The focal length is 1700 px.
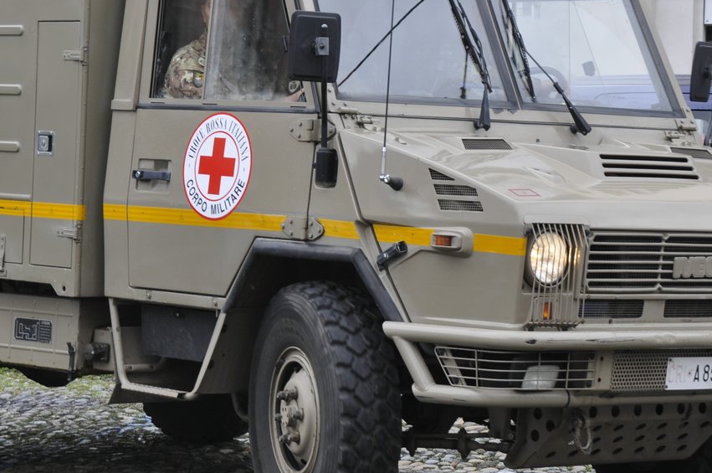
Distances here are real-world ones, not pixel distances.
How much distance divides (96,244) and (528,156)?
83.7 inches

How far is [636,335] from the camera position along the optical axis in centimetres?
601

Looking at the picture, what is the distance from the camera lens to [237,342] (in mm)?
7085

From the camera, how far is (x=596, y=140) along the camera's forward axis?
23.0ft

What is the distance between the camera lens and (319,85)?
21.7ft

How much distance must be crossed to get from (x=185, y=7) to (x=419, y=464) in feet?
8.99

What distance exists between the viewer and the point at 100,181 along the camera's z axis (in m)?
7.55

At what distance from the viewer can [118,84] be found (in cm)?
744

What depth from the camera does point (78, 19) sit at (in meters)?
7.48

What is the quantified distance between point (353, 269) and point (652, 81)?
1805 mm

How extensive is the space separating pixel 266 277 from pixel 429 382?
116 cm

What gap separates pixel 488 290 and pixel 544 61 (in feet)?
5.15

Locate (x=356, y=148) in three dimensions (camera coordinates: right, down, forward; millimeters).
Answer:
(0, -334, 6433)

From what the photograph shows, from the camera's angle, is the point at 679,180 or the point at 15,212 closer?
the point at 679,180

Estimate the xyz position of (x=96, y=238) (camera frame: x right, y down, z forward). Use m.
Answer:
(-1.15, 0.01, 7.55)

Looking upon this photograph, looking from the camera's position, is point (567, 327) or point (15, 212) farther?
point (15, 212)

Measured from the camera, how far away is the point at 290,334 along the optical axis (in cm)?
658

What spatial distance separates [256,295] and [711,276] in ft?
6.18

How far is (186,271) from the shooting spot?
715 cm

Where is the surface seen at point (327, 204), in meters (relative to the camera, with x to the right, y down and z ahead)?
(-0.11, -0.12, 6.52)
